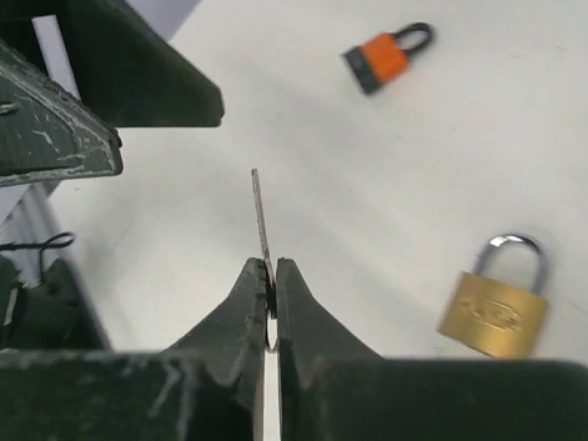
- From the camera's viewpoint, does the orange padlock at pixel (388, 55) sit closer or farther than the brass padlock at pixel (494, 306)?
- Farther.
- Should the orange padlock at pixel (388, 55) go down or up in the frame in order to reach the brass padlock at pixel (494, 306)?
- Down.
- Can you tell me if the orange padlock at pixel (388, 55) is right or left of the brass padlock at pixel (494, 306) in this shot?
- Left.
